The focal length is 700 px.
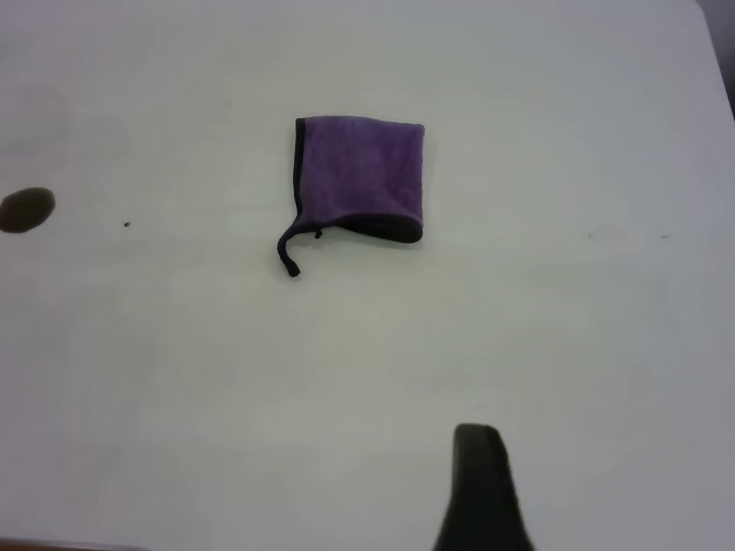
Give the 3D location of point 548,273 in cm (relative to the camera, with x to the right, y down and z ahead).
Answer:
(14.7, -0.6, 54.9)

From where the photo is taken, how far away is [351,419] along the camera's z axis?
487 millimetres

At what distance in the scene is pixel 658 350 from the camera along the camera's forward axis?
1.695 ft

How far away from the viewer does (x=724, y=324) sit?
0.53m

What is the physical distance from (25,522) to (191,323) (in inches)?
6.59

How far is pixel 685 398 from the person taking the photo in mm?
498

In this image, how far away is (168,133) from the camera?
2.019ft

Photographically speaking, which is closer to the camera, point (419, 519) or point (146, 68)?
point (419, 519)

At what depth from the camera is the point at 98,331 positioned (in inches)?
20.39

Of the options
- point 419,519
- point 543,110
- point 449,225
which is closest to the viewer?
point 419,519

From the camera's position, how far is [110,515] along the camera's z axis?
0.45 metres

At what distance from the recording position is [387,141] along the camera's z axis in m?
0.60

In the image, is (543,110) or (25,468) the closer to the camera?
(25,468)

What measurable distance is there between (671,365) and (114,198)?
45.2 cm

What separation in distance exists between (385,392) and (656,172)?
1.012 feet

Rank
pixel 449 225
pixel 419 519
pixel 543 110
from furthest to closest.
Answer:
1. pixel 543 110
2. pixel 449 225
3. pixel 419 519

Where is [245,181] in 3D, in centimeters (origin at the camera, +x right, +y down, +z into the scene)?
(-9.8, -8.4, 59.1)

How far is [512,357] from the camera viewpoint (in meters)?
0.51

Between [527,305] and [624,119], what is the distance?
21.9cm

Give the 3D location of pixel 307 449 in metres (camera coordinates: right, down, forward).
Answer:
(-0.037, 0.114, 0.475)

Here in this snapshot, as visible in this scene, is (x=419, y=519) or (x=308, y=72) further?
(x=308, y=72)

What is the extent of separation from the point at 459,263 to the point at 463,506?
46.3 cm

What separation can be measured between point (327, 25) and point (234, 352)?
0.36 meters
